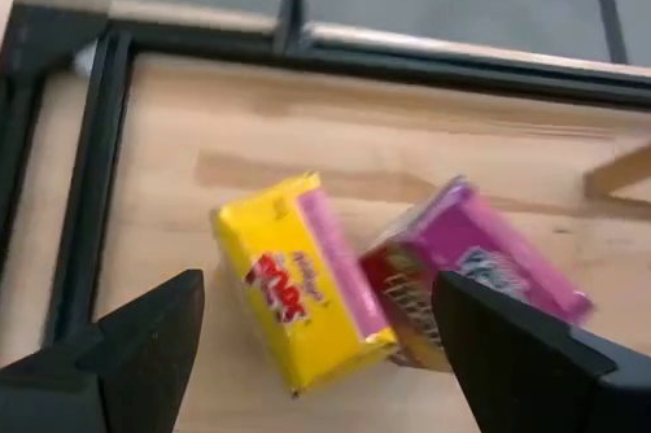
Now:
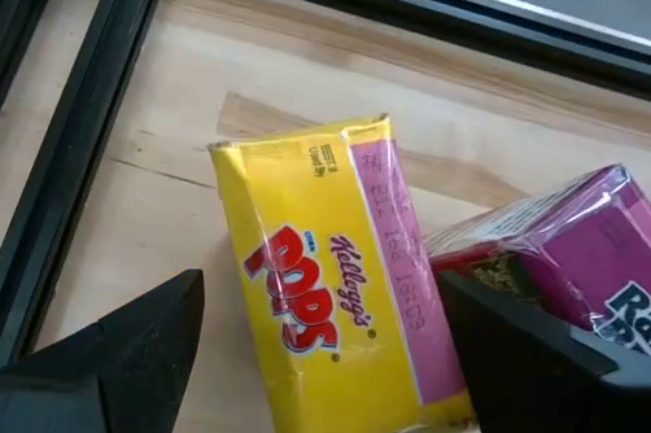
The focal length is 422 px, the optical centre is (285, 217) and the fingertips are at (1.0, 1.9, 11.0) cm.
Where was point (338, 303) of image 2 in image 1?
[304, 291]
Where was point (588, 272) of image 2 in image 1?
[447, 246]
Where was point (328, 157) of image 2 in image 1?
[283, 205]
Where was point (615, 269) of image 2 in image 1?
[463, 240]
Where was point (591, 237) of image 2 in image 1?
[448, 224]
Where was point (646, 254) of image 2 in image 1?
[478, 228]
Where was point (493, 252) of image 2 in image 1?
[392, 244]
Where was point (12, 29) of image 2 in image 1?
[19, 136]
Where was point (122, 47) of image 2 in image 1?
[110, 134]
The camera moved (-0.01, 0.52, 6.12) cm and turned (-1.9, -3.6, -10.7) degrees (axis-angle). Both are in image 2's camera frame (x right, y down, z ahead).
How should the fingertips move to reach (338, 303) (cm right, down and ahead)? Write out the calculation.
Same point in image 1: (304, 291)
Lens distortion: small
Corrected for the turn = (304, 291) rotated by (1.9, 3.6, 10.7) degrees = (318, 282)
Disparity in y = 282 - 303 = -21 px
Pixels from centre = 282 - 217 = 65 px
Depth = (focal length * move down - pixels from centre * move ahead) / disparity = (422 * 0.52 - 65 * 6.12) / (-21) = (219.44 - 397.8) / (-21) = -178.36 / (-21) = 8.5 cm
Right of the camera = (x - centre x) * depth / focal length = (338 - 285) * 8.5 / 422 = 1.1 cm
Down from the camera = (y - centre y) * depth / focal length = (303 - 217) * 8.5 / 422 = 1.7 cm
Offset = (right, down, depth) - fingertips = (1.1, 1.7, 8.5) - (1.0, 1.9, 11.0) = (0.1, -0.2, -2.5) cm
If I closed now, would that point be between the fingertips? yes
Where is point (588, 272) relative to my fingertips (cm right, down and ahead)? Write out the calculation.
Same point in image 1: (447, 246)
Lens distortion: small
Corrected for the turn = (447, 246) rotated by (1.9, 3.6, 10.7) degrees = (470, 265)
Disparity in x = 470 - 588 = -118 px
Pixels from centre = 470 - 285 = 185 px
Depth = (focal length * move right - pixels from centre * move ahead) / disparity = (422 * (-0.01) - 185 * 6.12) / (-118) = (-4.22 - 1132.2) / (-118) = -1136.42 / (-118) = 9.6 cm
Right of the camera = (x - centre x) * depth / focal length = (588 - 285) * 9.6 / 422 = 6.9 cm
Down from the camera = (y - centre y) * depth / focal length = (272 - 217) * 9.6 / 422 = 1.3 cm
Offset = (right, down, depth) - fingertips = (6.9, 1.3, 9.6) - (1.0, 1.9, 11.0) = (5.9, -0.6, -1.4) cm
If I closed now, would that point be between the fingertips? no
